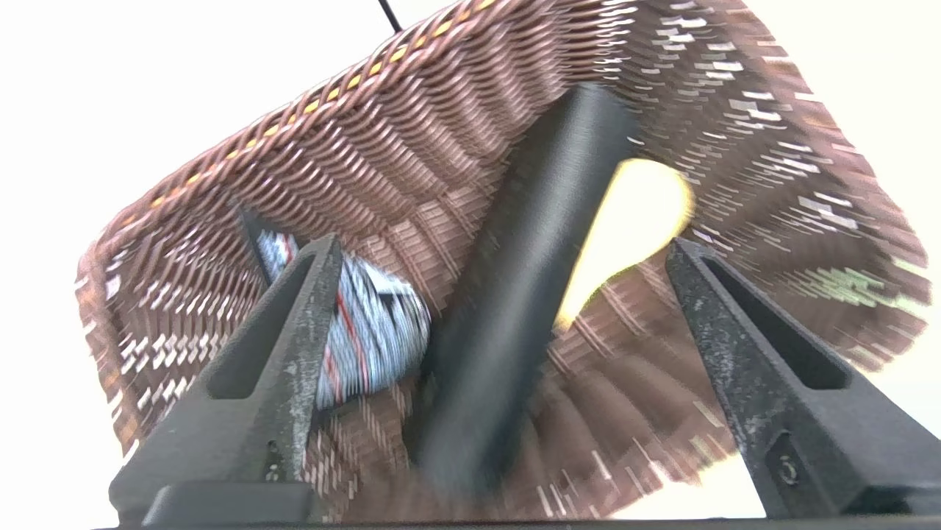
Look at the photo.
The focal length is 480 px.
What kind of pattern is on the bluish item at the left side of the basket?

It has a streaky pale blue and white pattern with some red and dark lines.

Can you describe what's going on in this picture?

Two dark gripper fingers reach into a brown woven basket. Inside are a long black object, a pale yellow item with a rounded end, and a bluish patterned item with red lines. The image is partly motion-blurred, and the background is very bright.

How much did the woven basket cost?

Can't tell from a photo.

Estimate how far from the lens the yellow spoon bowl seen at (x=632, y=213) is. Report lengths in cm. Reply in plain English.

The yellow spoon bowl seen at (x=632, y=213) sits about 23.0 centimeters away.

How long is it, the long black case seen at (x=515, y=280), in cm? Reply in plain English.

Probably 18.3 centimeters.

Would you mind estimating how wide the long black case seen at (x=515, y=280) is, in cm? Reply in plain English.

Probably around 4.8 centimeters.

